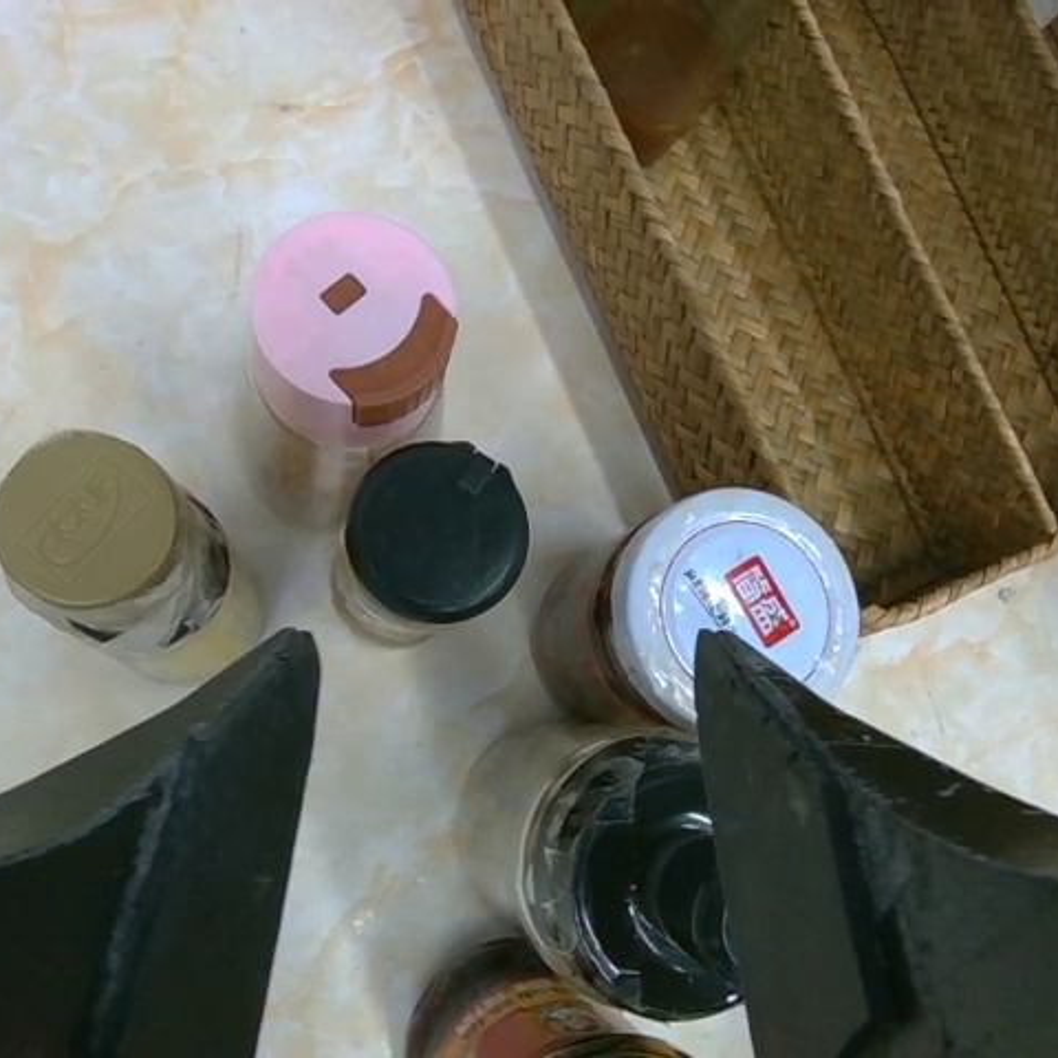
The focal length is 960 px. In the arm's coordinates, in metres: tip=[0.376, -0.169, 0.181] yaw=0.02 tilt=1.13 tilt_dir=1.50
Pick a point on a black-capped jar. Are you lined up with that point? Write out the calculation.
Black-capped jar: at (430, 560)
Going straight down, the gripper lands at: (405, 713)
Offset right in the image ≈ -0.005 m (as if seen from straight overhead; perspective puts the point's pixel right of the landing spot)
Offset up in the image ≈ 0.026 m
Image right, in the arm's axes = (cos(yaw), sin(yaw)) = (cos(0.02), sin(0.02)) = (1.000, 0.020)
Image up, in the arm's axes = (-sin(yaw), cos(yaw)) = (-0.020, 1.000)
Move = offset right × image right + offset up × image up = -0.005 × (1.000, 0.020) + 0.026 × (-0.020, 1.000) = (-0.006, 0.026) m
New position = tip + move = (0.376, -0.169) + (-0.006, 0.026) = (0.370, -0.143) m
Distance to move = √((-0.006)² + 0.026²) = 0.027 m
Lined up (within 0.02 m)? 0.027 ≥ 0.02, so no
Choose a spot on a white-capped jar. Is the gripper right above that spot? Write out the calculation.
White-capped jar: at (730, 563)
Going straight down, the gripper lands at: (405, 713)
Offset right in the image ≈ 0.069 m
Offset up in the image ≈ 0.031 m
Image right, in the arm's axes = (cos(yaw), sin(yaw)) = (cos(0.02), sin(0.02)) = (1.000, 0.020)
Image up, in the arm's axes = (-sin(yaw), cos(yaw)) = (-0.020, 1.000)
Move = offset right × image right + offset up × image up = 0.069 × (1.000, 0.020) + 0.031 × (-0.020, 1.000) = (0.068, 0.032) m
New position = tip + move = (0.376, -0.169) + (0.068, 0.032) = (0.444, -0.137) m
Distance to move = √(0.068² + 0.032²) = 0.075 m
Lined up (within 0.02 m)? 0.075 ≥ 0.02, so no
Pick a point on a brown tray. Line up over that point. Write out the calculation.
Brown tray: at (984, 287)
Going straight down, the gripper lands at: (405, 713)
Offset right in the image ≈ 0.225 m
Offset up in the image ≈ 0.170 m
Image right, in the arm's axes = (cos(yaw), sin(yaw)) = (cos(0.02), sin(0.02)) = (1.000, 0.020)
Image up, in the arm's axes = (-sin(yaw), cos(yaw)) = (-0.020, 1.000)
Move = offset right × image right + offset up × image up = 0.225 × (1.000, 0.020) + 0.170 × (-0.020, 1.000) = (0.222, 0.175) m
New position = tip + move = (0.376, -0.169) + (0.222, 0.175) = (0.598, 0.006) m
Distance to move = √(0.222² + 0.175²) = 0.283 m
Already lined up (within 0.02 m)? 0.283 ≥ 0.02, so no
